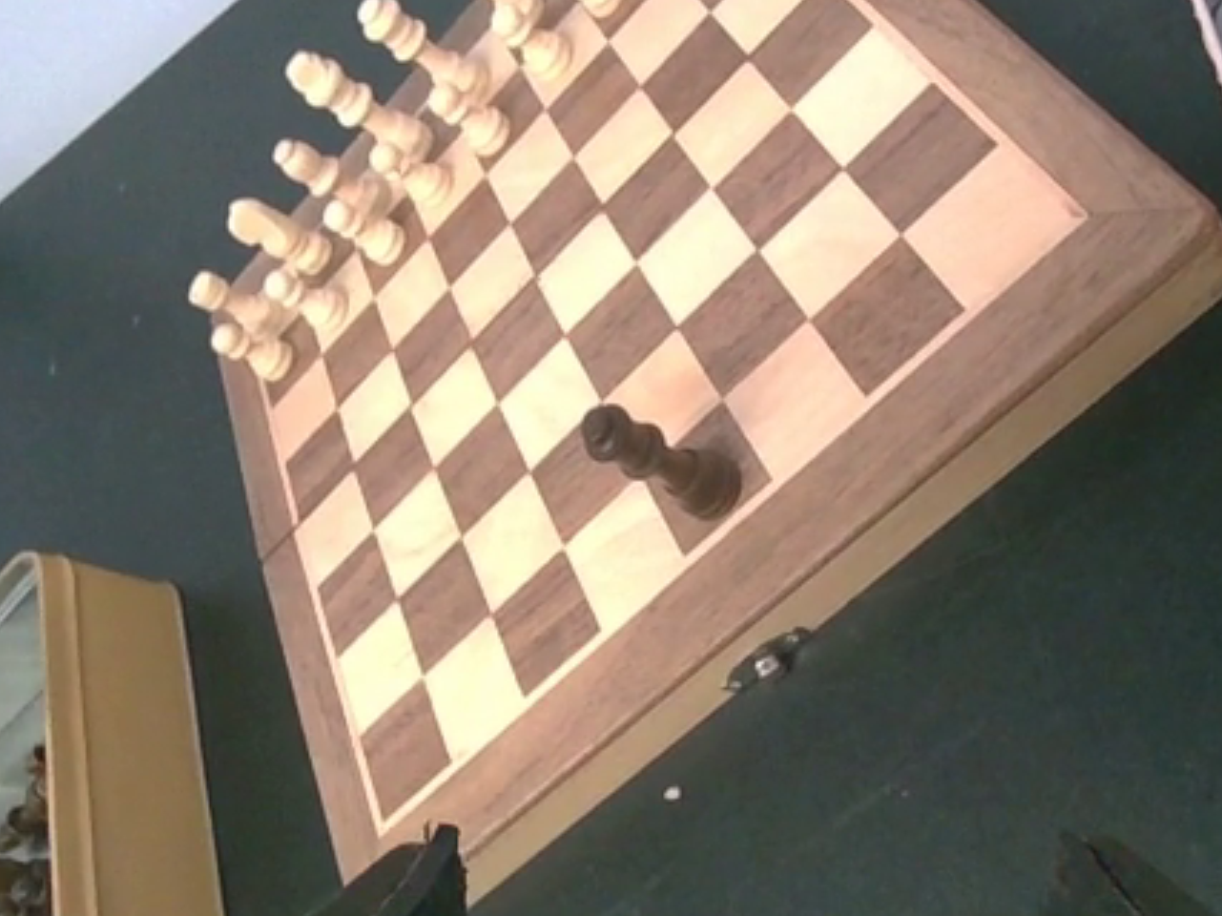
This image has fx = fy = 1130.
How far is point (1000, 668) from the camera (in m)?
0.254
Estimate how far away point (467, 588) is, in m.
0.327
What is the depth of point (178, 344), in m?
0.536
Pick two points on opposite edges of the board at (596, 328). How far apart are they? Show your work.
Physical size: about 28.7 cm
Opposite edges: (271, 594), (985, 11)
Size in pixels = sqrt((985 - 271)^2 + (594 - 11)^2) = 922 px
